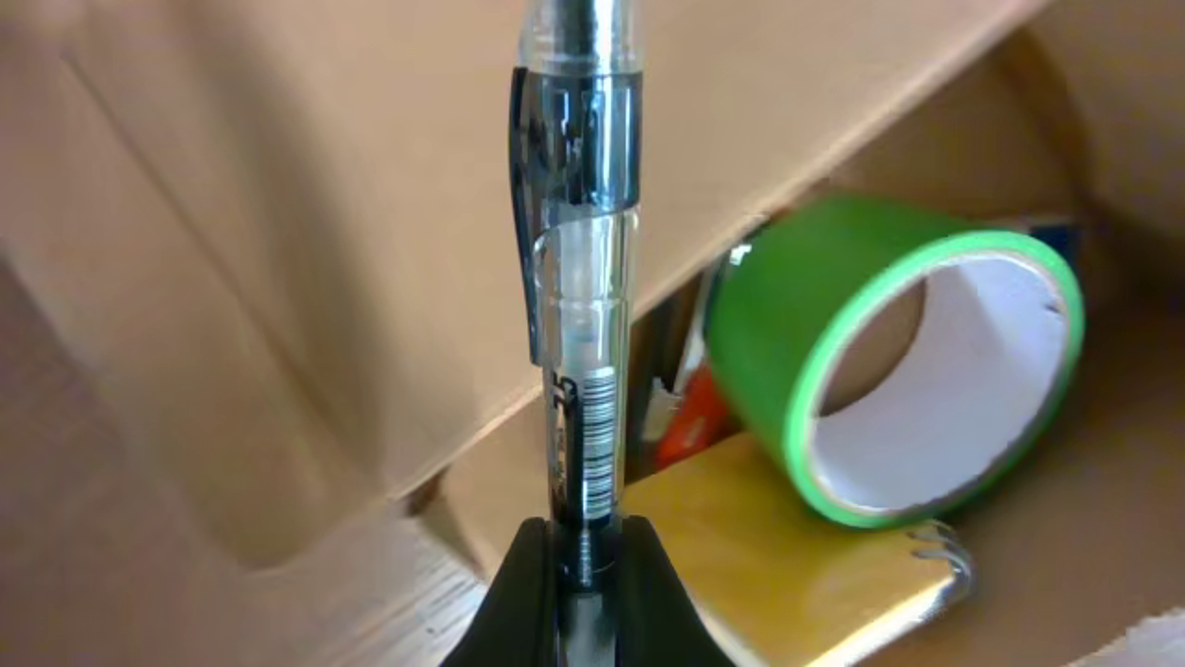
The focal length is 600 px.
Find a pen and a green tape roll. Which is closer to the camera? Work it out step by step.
Pen: pixel (578, 73), depth: about 5.9 cm
Green tape roll: pixel (891, 460), depth: about 19.1 cm
Comparison: 5.9 < 19.1
Closer to the camera: pen
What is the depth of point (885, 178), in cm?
19.6
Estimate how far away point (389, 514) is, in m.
0.131
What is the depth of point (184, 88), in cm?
12.8
